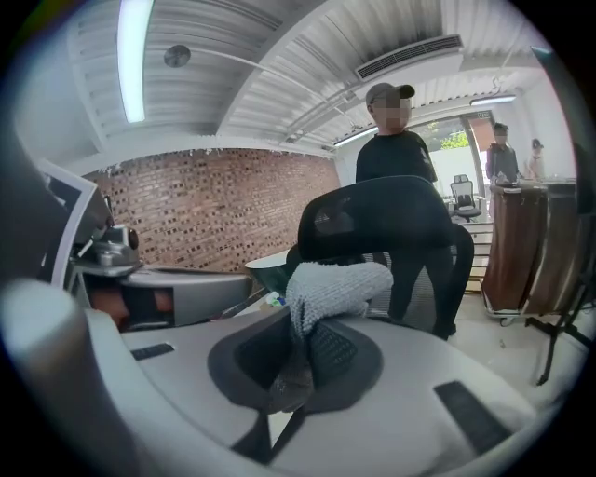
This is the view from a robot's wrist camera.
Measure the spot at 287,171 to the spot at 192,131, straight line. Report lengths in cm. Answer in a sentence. The estimated distance from the spot at 192,131 to the spot at 287,171 is 173 centimetres.
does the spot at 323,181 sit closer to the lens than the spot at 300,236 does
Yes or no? no
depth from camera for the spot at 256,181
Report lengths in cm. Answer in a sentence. The picture puts the spot at 256,181 at a depth of 212 centimetres.
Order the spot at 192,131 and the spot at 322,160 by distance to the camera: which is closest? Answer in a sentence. Out of the spot at 192,131 and the spot at 322,160, closest to the camera is the spot at 192,131.
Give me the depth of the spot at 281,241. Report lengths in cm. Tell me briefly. The depth of the spot at 281,241 is 243 centimetres.
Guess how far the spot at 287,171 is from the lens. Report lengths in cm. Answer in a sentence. The spot at 287,171 has a depth from the camera of 257 centimetres.
